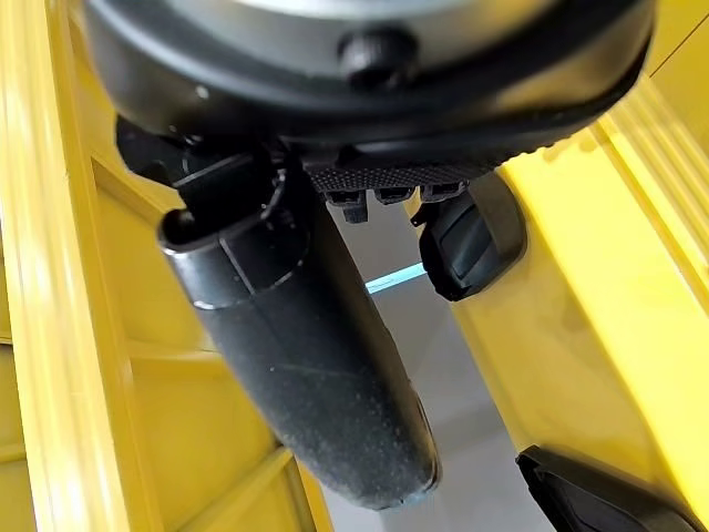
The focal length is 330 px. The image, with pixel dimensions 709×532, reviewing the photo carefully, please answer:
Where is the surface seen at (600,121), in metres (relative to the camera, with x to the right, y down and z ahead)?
(0.184, -0.116, 0.249)

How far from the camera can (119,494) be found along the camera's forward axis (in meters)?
0.189

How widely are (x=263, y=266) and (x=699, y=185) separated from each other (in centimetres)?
30.6

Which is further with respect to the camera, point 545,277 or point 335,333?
point 545,277

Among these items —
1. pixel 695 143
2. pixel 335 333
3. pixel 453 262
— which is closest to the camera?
pixel 335 333

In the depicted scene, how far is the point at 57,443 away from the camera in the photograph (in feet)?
0.641

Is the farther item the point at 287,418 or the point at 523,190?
the point at 523,190

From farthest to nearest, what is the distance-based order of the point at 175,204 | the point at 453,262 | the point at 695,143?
the point at 453,262, the point at 175,204, the point at 695,143

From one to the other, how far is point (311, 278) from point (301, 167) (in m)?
0.022

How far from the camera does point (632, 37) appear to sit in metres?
0.050

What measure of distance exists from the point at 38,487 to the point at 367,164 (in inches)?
10.39

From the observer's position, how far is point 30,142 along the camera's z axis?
248mm

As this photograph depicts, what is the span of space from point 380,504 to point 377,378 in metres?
0.050

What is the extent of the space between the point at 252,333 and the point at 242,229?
0.022 m

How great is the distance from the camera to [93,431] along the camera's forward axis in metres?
0.199

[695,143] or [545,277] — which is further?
[545,277]

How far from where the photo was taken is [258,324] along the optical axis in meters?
0.069

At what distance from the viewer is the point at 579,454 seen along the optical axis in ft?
1.361

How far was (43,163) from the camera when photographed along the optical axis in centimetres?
24.4

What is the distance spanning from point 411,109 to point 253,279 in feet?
0.135

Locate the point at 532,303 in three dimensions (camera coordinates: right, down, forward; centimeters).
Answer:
(21.7, 3.2, 40.8)

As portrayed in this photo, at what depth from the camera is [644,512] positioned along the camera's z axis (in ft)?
0.932

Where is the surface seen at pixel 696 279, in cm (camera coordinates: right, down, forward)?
(22.6, 0.2, 21.9)
